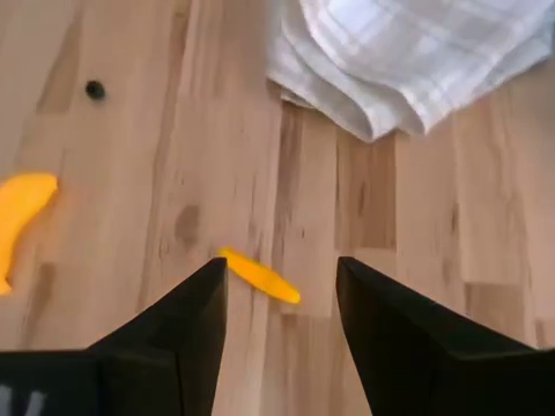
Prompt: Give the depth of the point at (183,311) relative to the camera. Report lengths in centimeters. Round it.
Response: 7 cm

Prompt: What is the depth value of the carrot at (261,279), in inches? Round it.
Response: 10 in

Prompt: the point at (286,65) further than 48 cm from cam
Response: No

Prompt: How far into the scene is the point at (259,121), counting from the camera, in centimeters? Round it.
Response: 30 cm

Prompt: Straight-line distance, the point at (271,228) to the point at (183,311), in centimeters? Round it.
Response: 21 cm

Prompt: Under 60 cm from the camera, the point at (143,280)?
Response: Yes

